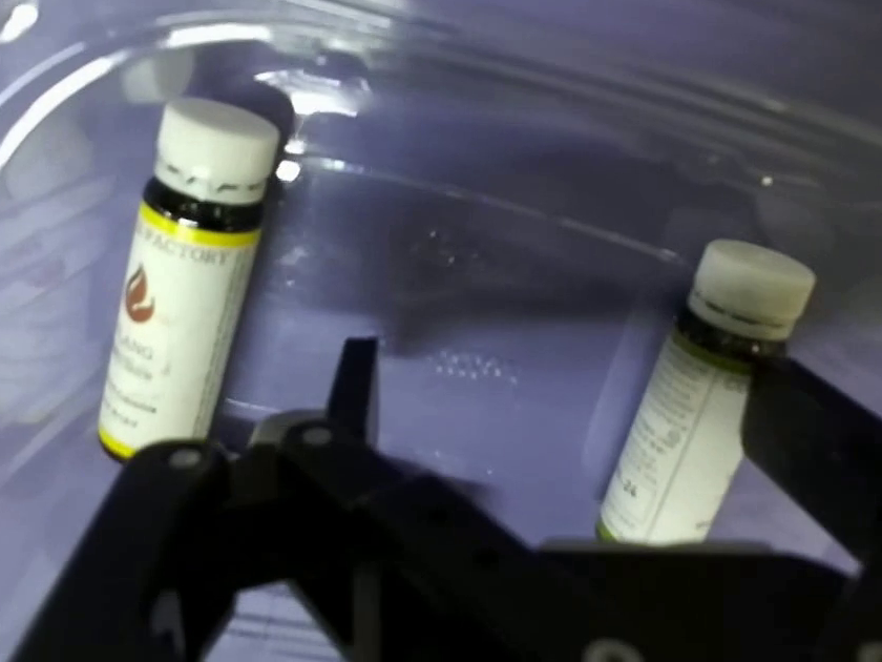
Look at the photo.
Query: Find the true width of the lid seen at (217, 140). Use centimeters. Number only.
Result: 2.2
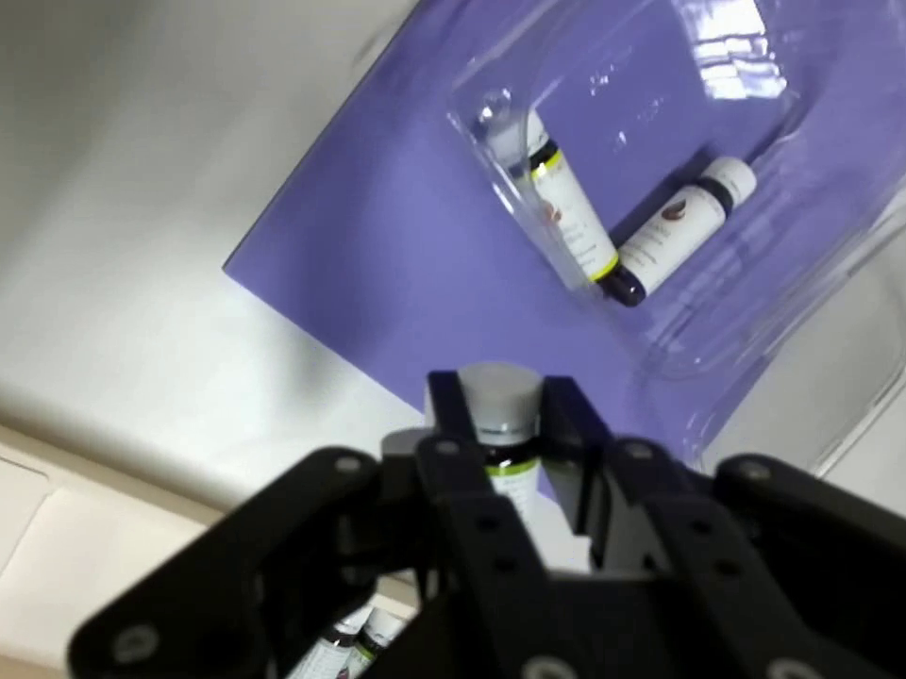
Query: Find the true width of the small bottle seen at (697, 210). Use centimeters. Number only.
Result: 2.4
